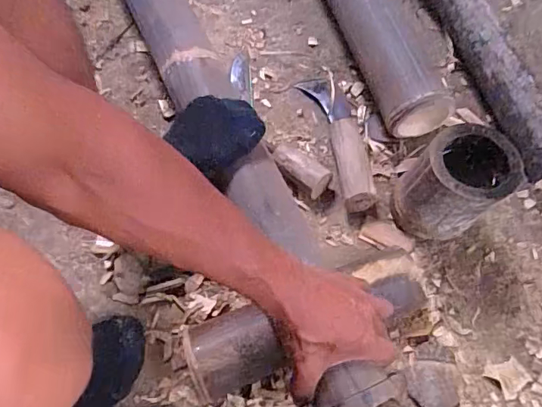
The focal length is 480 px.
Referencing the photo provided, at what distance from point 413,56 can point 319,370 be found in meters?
0.521

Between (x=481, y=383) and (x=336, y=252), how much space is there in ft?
0.717

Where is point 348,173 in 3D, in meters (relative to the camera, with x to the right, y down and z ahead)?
(0.106, -0.041, 0.668)

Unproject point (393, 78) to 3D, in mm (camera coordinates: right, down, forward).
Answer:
(184, -189, 729)

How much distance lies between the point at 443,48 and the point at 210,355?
1.840ft

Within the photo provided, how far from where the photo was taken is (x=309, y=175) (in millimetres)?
631

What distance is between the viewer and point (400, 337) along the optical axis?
0.590 meters

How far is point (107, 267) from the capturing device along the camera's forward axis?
2.089 feet

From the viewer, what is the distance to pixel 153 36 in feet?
2.699

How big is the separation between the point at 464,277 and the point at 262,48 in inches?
17.70

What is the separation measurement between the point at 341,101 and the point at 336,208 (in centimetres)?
17.2

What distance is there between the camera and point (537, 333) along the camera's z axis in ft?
1.943

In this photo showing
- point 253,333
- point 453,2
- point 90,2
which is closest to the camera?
point 253,333

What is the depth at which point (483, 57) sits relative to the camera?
2.260 ft

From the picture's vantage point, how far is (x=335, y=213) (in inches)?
25.62

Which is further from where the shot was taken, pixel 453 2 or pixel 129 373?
pixel 453 2

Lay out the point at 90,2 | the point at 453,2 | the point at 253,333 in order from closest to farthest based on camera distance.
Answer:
the point at 253,333, the point at 453,2, the point at 90,2

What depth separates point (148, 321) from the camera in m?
0.589

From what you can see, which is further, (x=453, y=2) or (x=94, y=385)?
(x=453, y=2)

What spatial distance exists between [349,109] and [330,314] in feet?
1.189

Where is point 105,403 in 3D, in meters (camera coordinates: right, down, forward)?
(-0.189, 0.228, 0.553)

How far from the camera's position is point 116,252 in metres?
0.634

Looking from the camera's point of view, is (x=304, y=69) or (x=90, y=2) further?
(x=90, y=2)
